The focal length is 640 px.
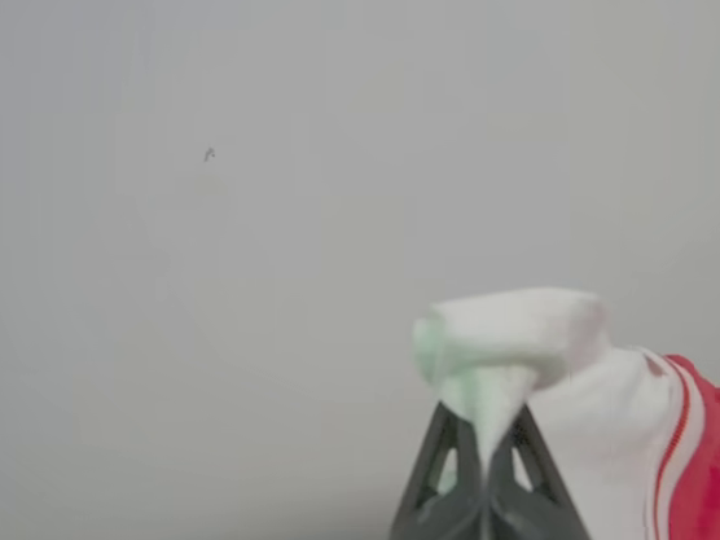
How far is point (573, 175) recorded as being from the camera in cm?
36.6

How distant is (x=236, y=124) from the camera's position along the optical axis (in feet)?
1.15

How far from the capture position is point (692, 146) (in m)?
0.36

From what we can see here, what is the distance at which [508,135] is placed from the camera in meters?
0.35

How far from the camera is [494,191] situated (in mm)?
372

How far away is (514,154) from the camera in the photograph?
35.9cm

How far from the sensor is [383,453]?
1.690 ft

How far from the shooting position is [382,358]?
0.45 m
